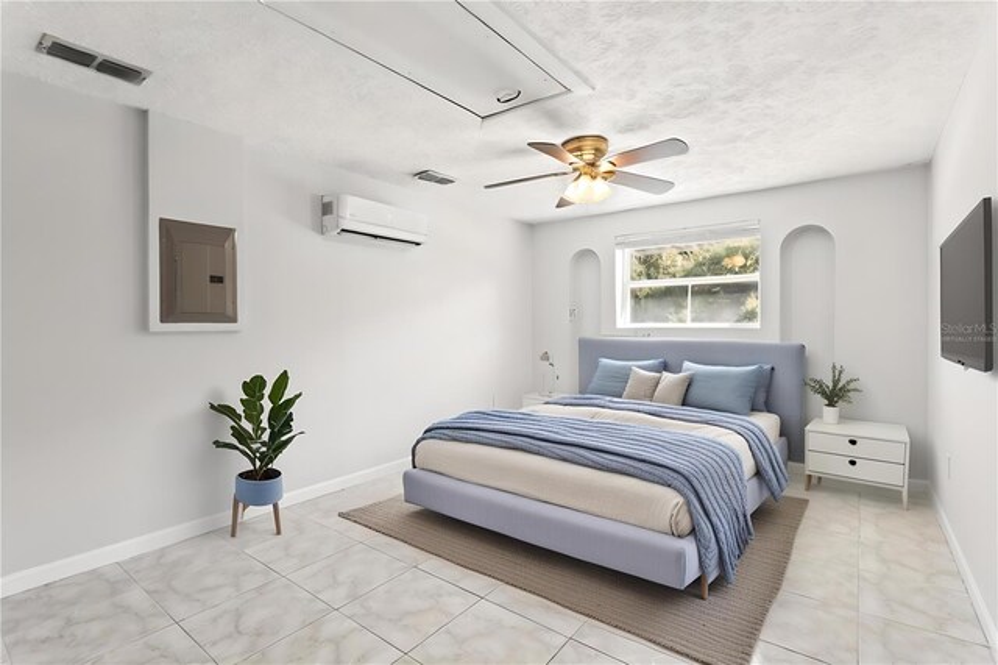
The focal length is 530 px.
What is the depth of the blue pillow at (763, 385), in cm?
441.8
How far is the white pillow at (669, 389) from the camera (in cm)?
448.8
